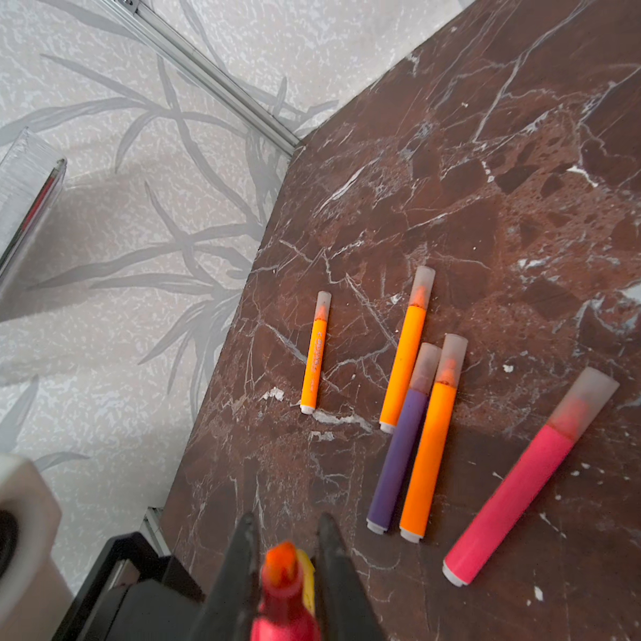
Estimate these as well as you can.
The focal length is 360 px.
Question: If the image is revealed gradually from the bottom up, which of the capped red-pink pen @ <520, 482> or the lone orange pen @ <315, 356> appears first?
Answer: the capped red-pink pen

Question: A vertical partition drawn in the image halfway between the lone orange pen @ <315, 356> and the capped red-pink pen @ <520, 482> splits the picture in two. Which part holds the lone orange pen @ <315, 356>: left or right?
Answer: left

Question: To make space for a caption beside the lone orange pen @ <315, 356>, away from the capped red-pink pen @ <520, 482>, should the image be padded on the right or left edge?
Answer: left

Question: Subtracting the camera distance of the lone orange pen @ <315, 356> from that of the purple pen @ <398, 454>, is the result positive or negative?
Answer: negative

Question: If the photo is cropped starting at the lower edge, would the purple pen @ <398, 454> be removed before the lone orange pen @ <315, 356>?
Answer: yes

